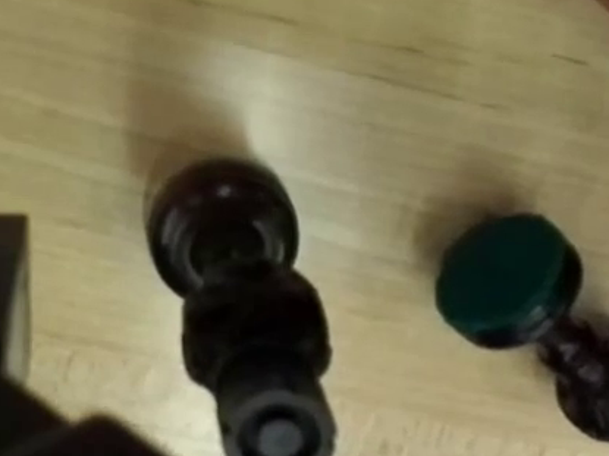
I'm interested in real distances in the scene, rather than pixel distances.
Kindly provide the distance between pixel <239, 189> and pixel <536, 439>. ~0.097 m
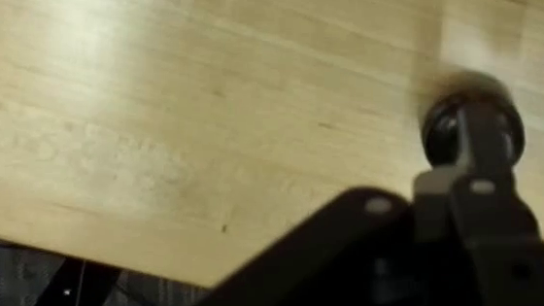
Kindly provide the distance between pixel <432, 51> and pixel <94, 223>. ~0.122 m
